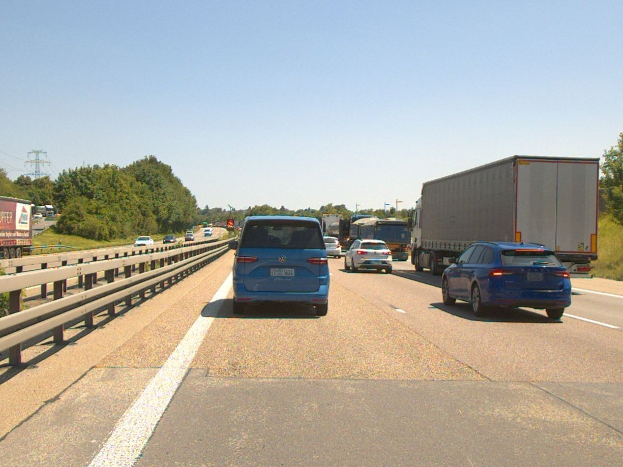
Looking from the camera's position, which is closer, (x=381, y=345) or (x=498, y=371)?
(x=498, y=371)

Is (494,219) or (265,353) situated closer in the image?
(265,353)

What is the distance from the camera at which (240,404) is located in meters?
7.41

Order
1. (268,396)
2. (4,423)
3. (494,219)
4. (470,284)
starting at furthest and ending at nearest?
(494,219) > (470,284) > (268,396) > (4,423)

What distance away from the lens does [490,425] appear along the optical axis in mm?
6785

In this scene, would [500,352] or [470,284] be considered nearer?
[500,352]

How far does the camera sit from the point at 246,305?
15.8m

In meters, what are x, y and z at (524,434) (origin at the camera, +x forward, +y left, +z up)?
(6.58, -1.69, -1.52)

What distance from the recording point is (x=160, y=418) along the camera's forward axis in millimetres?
6884

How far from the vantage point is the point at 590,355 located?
1111cm

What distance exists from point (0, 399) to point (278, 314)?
8966 mm

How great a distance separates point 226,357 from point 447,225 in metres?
24.0

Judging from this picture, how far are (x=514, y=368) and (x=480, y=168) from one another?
1946 cm

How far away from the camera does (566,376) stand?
30.9 ft

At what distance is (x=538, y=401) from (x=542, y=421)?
79cm

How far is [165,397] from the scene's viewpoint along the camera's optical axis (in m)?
7.67

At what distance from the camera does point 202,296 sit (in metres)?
20.4

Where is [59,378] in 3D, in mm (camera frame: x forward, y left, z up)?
(8564, 2653, -1456)

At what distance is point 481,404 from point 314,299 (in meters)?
7.72

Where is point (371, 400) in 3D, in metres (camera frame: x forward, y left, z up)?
(7.71, -0.56, -1.49)

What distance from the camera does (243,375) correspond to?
8985mm

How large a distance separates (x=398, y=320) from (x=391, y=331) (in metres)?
1.92

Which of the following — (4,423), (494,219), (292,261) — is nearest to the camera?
(4,423)
